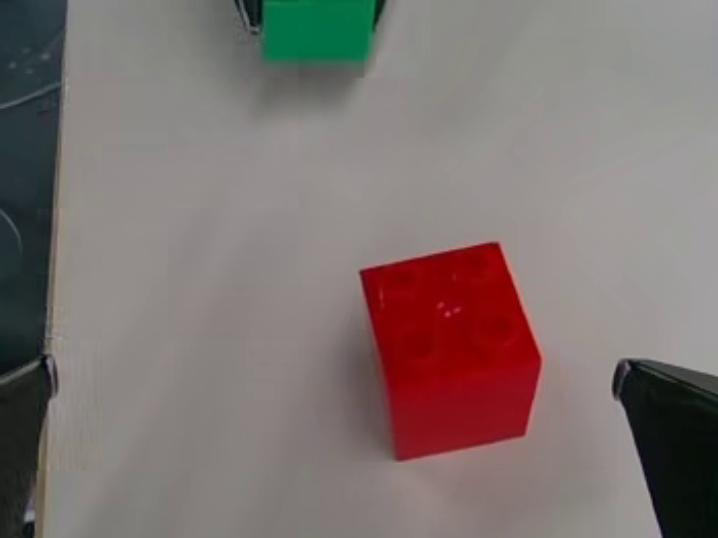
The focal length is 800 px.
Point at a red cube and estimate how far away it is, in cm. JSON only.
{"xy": [455, 342], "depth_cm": 15.6}
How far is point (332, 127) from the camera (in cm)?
24.7
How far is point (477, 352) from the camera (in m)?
0.154
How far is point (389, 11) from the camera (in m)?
0.271
